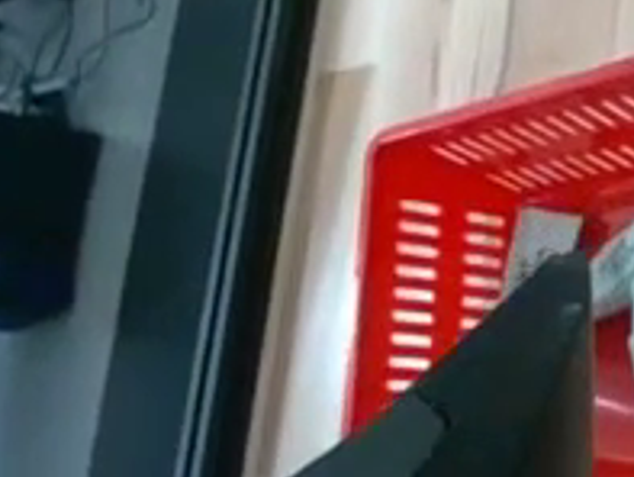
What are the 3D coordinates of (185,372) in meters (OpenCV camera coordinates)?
(-0.228, 0.242, 2.100)

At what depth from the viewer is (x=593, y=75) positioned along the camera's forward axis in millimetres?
265

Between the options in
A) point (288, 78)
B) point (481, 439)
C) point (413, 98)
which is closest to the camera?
point (481, 439)

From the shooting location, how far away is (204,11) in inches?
92.60

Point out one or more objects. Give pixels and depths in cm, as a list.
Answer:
- red basket [448, 246]: 34.1 cm

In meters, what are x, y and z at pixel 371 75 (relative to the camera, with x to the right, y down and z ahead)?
(0.023, -0.068, 0.441)

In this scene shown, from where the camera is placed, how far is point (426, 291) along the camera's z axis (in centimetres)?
33.6

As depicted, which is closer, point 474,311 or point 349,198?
point 474,311

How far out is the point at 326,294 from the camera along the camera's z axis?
439 millimetres

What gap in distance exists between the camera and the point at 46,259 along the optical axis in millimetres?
2530

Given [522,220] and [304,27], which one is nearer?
[522,220]

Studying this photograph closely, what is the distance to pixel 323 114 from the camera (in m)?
0.465

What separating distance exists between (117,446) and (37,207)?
59.5 cm

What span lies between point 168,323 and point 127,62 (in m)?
0.730

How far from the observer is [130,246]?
238.4 cm

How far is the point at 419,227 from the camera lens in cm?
33.8

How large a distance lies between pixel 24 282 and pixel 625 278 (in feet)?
7.589

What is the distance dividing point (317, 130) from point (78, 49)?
2497mm
